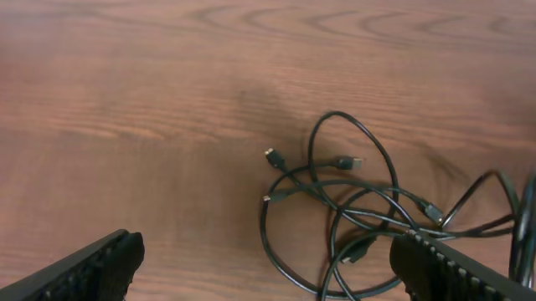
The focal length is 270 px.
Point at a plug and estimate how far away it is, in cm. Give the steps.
Location: (345, 162)
Endpoints: (333, 162), (362, 162)
Span in pixels = 362 - 333 = 29 px
Physical span ≈ 3.8 cm
Depth = focal length · physical span / span in pixels = 270 · 3.8 / 29 = 35.4 cm
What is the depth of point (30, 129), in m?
0.353
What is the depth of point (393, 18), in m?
0.482
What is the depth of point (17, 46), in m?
0.421
